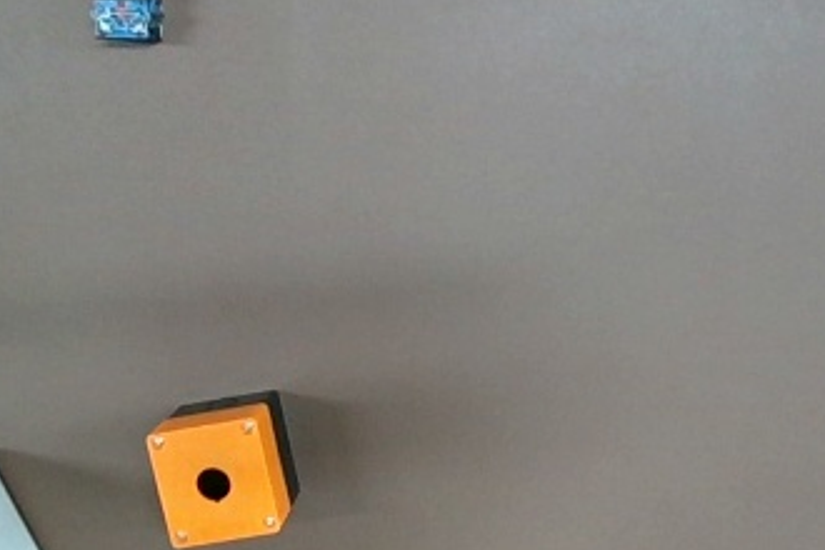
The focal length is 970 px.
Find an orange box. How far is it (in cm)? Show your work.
Pixel: (223, 453)
Endpoints: (157, 484), (292, 456)
Apparent size = √((292 - 157)² + (484 - 456)²) = 138 px
Real size ≈ 8.7 cm
Distance from the camera = focal length × real size / apparent size = 970 × 8.7 / 138 = 61.2 cm
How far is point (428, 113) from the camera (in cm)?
63.9
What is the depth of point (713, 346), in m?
0.664
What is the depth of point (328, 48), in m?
0.633
